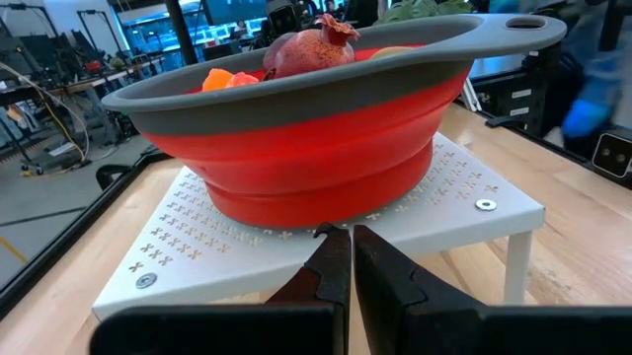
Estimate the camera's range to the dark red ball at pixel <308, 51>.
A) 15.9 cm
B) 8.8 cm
A) 15.9 cm
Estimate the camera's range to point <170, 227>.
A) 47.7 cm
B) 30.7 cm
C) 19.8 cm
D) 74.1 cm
C) 19.8 cm
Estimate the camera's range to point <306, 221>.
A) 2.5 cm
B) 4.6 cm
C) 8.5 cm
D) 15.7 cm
D) 15.7 cm
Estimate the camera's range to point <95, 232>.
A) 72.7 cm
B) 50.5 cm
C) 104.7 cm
B) 50.5 cm
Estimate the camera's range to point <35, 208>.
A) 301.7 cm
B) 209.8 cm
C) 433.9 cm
A) 301.7 cm
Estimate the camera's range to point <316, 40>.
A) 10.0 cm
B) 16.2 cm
B) 16.2 cm
